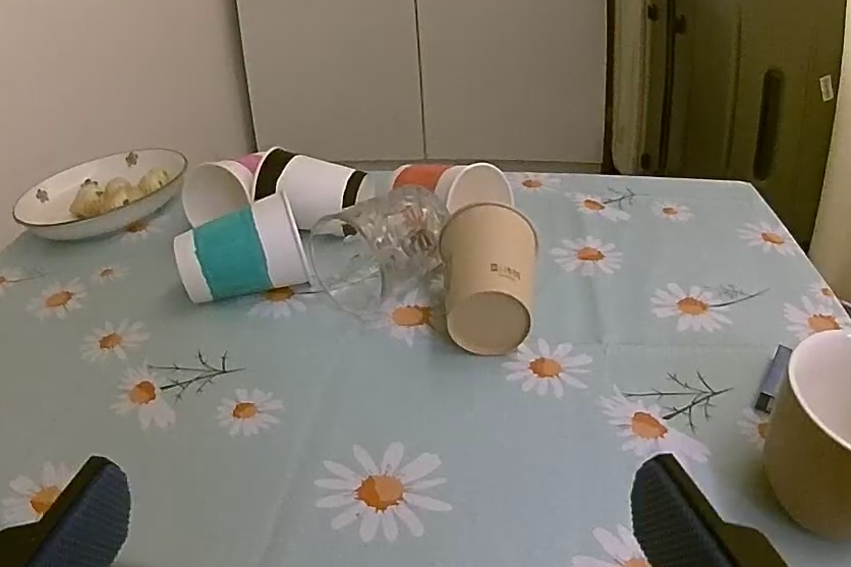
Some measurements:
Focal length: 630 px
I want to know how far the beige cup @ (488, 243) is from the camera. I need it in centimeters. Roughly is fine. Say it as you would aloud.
Thirty-nine centimetres
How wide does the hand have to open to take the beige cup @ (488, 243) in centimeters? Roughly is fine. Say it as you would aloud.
Five centimetres
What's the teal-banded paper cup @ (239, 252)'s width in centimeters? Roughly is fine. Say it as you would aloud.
Six centimetres
